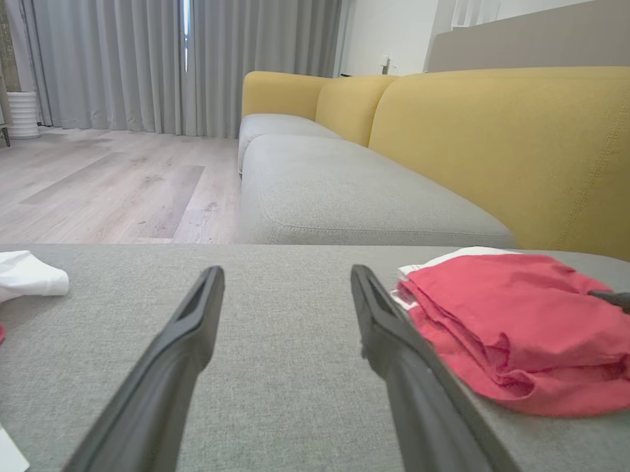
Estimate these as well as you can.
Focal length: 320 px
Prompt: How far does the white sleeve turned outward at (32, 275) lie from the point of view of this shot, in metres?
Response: 0.242 metres

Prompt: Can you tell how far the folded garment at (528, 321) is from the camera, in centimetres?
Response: 22.3 centimetres

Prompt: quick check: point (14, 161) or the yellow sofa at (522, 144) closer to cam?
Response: The yellow sofa at (522, 144)

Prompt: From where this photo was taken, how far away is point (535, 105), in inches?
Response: 29.5 inches

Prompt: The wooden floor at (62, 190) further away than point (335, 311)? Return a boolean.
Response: True

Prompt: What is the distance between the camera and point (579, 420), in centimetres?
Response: 20.8 centimetres

